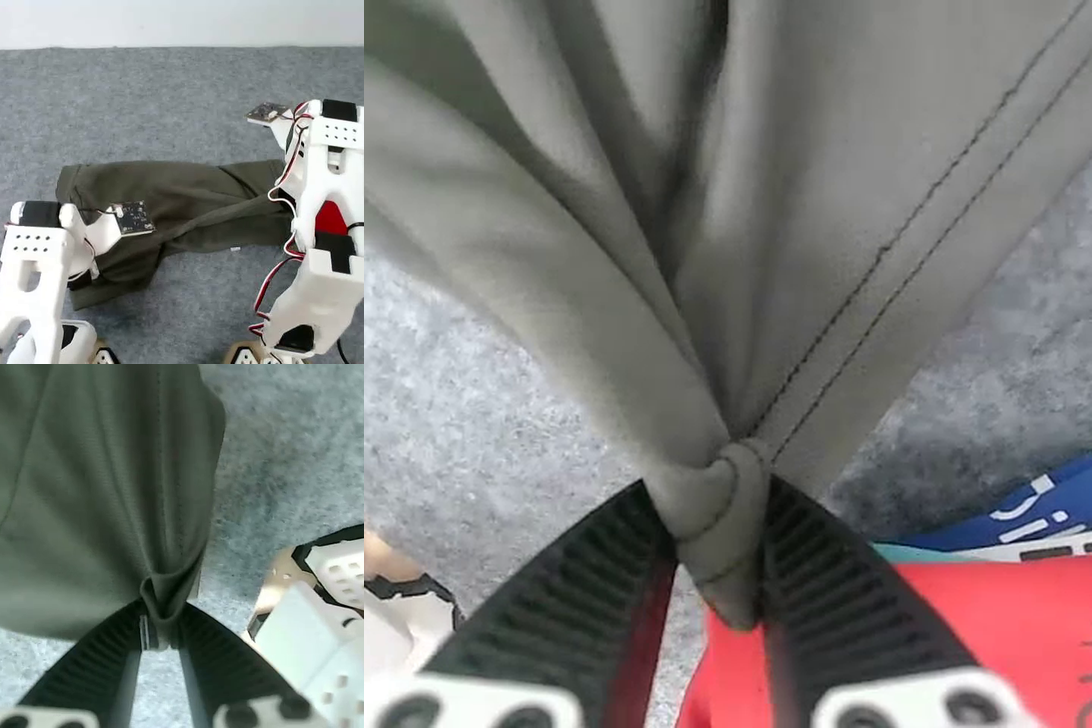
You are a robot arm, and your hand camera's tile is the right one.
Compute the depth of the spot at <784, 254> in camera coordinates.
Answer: Roughly 5.9 inches
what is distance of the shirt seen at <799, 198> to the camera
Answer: Roughly 5.7 inches
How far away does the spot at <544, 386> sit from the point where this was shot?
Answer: Roughly 7.9 inches
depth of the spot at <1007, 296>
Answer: Roughly 6.3 inches
